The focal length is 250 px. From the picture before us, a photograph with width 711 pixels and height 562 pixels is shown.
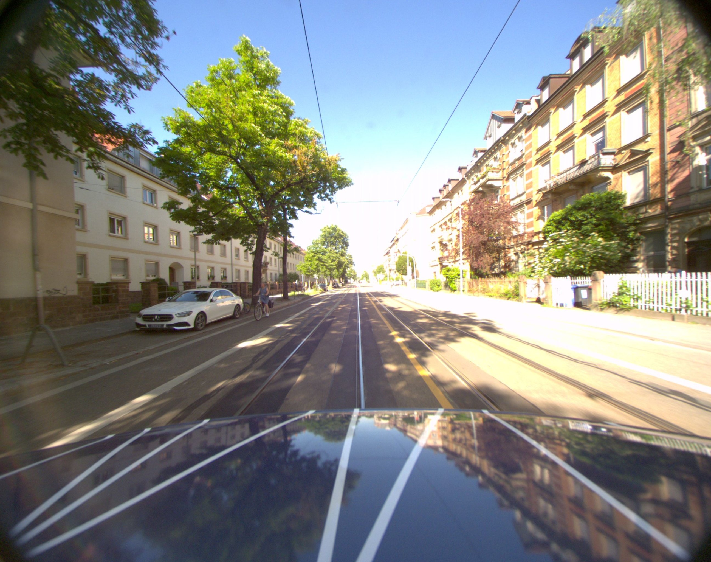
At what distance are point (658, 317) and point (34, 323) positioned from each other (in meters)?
20.0

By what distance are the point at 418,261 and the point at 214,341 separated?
66.8 meters

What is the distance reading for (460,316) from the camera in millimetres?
10836

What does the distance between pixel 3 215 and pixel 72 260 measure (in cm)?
211

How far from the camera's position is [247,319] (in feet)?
40.4

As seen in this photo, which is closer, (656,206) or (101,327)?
(101,327)

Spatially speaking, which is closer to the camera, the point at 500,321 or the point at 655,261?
the point at 500,321

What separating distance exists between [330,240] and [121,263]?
41.0m

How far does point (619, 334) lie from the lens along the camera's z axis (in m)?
6.72

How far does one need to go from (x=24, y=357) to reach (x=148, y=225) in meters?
17.7

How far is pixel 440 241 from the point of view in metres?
43.8

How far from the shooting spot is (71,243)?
9.18 metres

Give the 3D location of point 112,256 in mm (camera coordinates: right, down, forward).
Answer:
(-16432, -1787, 16760)

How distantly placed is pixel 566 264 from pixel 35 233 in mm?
22537

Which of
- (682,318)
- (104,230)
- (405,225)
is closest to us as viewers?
(682,318)

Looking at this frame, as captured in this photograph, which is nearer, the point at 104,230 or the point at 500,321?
the point at 500,321

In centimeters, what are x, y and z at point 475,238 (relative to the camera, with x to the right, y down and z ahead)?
(935, -359, 1967)

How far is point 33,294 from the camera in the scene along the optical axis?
8.06m

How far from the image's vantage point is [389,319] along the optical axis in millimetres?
10652

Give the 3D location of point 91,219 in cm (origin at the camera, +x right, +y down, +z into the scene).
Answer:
(-1650, -400, 1550)

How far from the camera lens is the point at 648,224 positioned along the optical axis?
13339 millimetres

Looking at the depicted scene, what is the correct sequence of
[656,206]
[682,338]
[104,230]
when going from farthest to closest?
[104,230] → [656,206] → [682,338]

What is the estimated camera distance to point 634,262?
14.1 metres
